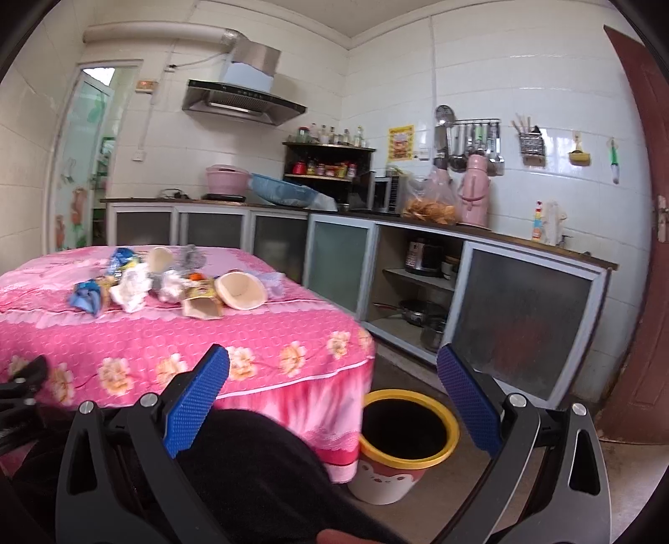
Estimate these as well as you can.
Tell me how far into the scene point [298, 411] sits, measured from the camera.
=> about 0.37m
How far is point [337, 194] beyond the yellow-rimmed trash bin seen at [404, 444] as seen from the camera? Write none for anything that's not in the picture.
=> about 1.70m
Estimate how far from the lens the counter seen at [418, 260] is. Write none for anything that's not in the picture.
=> about 1.43m
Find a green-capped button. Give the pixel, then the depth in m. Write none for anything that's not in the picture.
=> none
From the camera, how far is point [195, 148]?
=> about 1.68m
